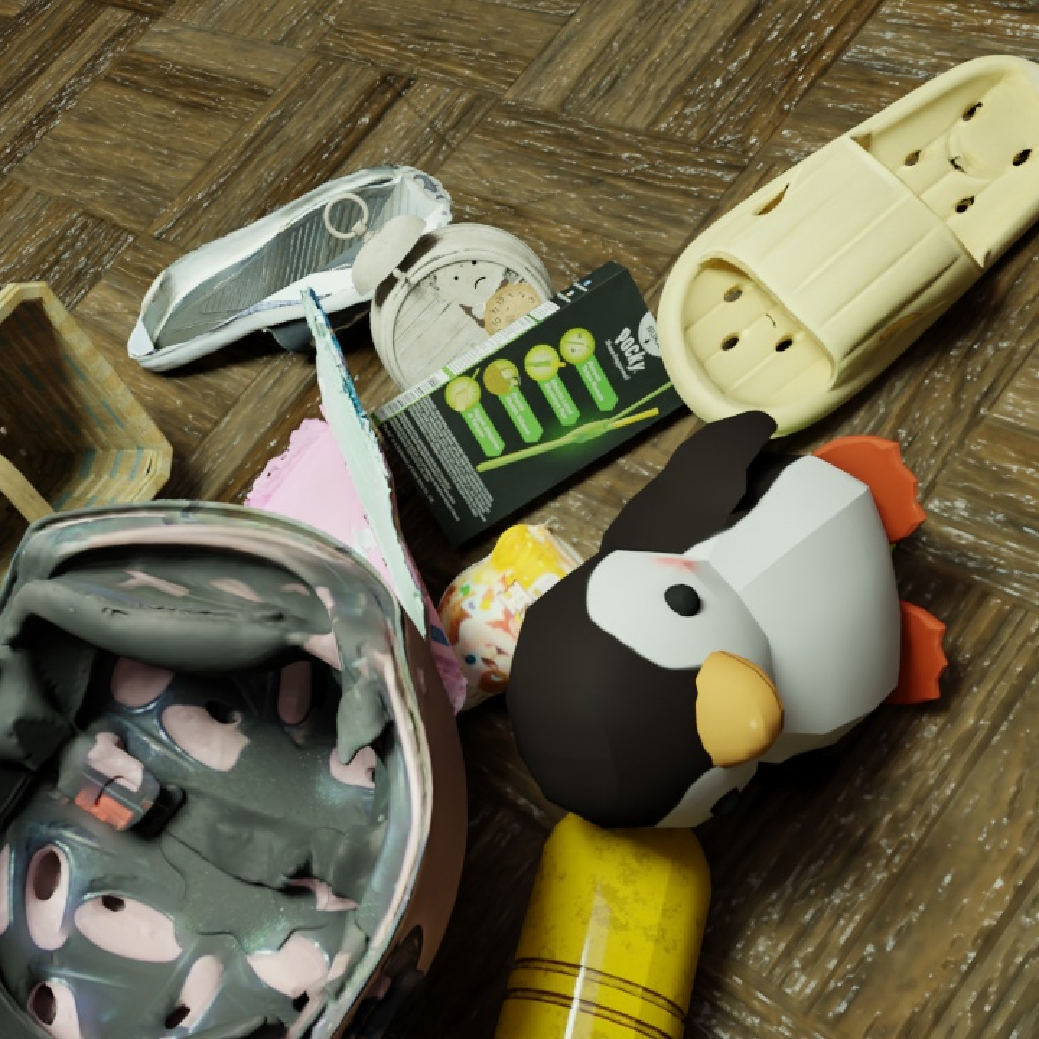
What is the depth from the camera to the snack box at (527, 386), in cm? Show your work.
Edges: (414, 481), (655, 326)
True size parallel to the image plane ≈ 14.9 cm
Size in pixels = √((655 - 414)² + (481 - 326)²) = 287 px
Focal length ≈ 1320 px
Distance from the camera = focal length × true size / size in pixels = 1320 × 14.9 / 287 = 68.5 cm
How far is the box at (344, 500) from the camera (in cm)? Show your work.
Edges: (303, 291), (455, 709)
True size parallel to the image plane ≈ 21.9 cm
Size in pixels = √((455 - 303)² + (709 - 291)²) = 445 px
Distance from the camera = focal length × true size / size in pixels = 1320 × 21.9 / 445 = 65.0 cm
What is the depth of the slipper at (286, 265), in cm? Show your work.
Edges: (130, 357), (450, 197)
True size parallel to the image plane ≈ 22.7 cm
Size in pixels = √((450 - 130)² + (357 - 197)²) = 358 px
Distance from the camera = focal length × true size / size in pixels = 1320 × 22.7 / 358 = 83.7 cm
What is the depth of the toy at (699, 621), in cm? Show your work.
Edges: (512, 652), (946, 654)
True size parallel to the image plane ≈ 17.2 cm
Size in pixels = √((946 - 512)² + (654 - 652)²) = 434 px
Distance from the camera = focal length × true size / size in pixels = 1320 × 17.2 / 434 = 52.3 cm
